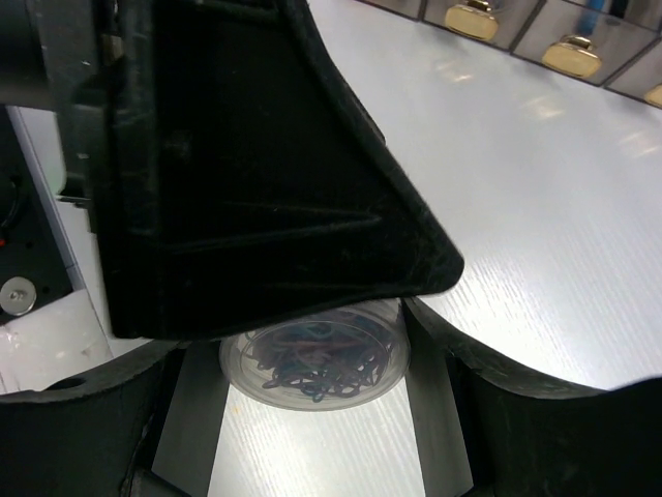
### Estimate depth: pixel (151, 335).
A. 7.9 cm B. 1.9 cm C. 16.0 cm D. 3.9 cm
A

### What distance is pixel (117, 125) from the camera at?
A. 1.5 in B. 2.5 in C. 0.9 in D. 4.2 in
B

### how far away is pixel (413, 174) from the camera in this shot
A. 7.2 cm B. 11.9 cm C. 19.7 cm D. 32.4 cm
D

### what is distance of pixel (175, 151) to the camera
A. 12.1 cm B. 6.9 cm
B

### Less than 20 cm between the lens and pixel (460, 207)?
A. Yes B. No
B

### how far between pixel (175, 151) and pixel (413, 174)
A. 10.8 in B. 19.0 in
A

